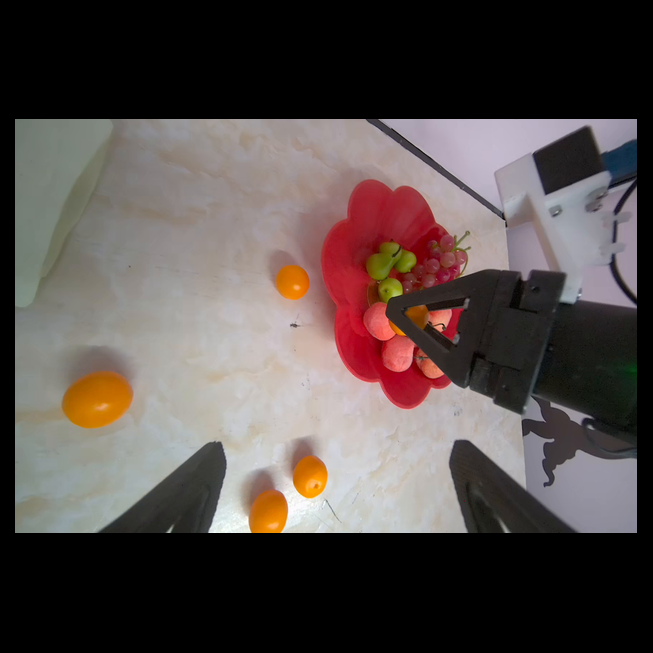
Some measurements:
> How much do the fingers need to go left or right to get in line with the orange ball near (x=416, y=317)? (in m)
right 0.066
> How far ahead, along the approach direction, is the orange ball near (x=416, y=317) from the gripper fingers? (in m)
0.108
